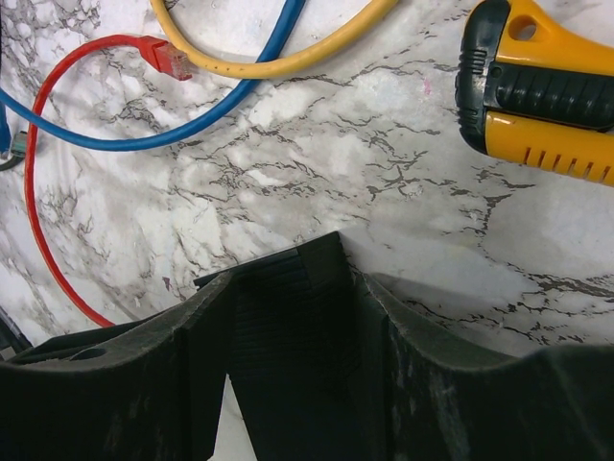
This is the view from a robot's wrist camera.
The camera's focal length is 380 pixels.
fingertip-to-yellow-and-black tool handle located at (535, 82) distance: 0.101 m
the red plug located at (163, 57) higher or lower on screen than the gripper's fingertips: higher
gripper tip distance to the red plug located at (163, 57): 0.126 m
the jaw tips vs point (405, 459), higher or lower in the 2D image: higher
